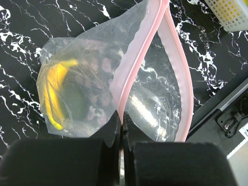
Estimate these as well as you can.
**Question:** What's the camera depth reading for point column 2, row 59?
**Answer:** 35.7 cm

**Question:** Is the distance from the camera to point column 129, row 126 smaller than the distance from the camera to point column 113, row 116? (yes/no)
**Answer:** yes

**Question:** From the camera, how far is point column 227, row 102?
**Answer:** 42.5 cm

